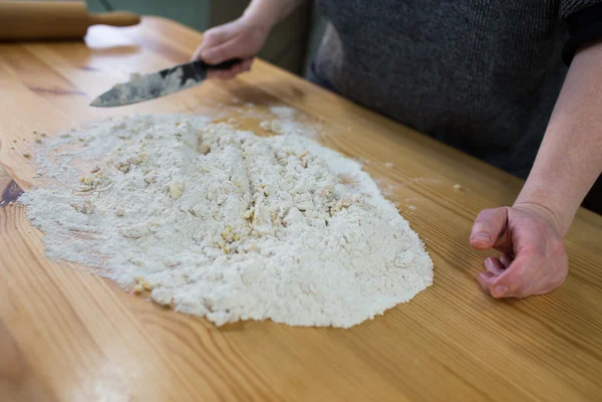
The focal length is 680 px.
The knife is how far from the camera? Roughly is fine. Use a full sentence. The z-distance from the camera to the knife is 106 centimetres.
how far away is the rolling pin handle @ 114,19 from the camera in this shot
Roughly is fine. Use a full sentence. The rolling pin handle @ 114,19 is at a depth of 130 centimetres.
What is the depth value of pixel 261,27? Roughly is fine. Use a full sentence. Pixel 261,27 sits 119 centimetres from the camera.
what is distance of pixel 578,3 to the camera
Roughly is fine. Use a full sentence. From the lens, pixel 578,3 is about 86 centimetres away.
Tell me the distance from the viewpoint to pixel 170,183. Roughly is fine. Use a full sentence. Pixel 170,183 sits 82 centimetres from the camera.
What is the depth value of pixel 284,246? Roughly is fine. Use a full sentence. The estimated depth of pixel 284,246 from the camera is 78 centimetres.
